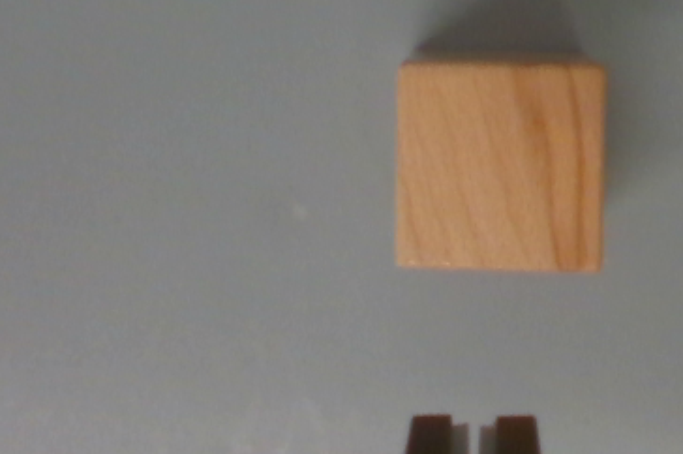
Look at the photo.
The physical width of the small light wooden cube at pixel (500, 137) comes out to 4cm.
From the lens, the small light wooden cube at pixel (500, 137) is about 24cm away.
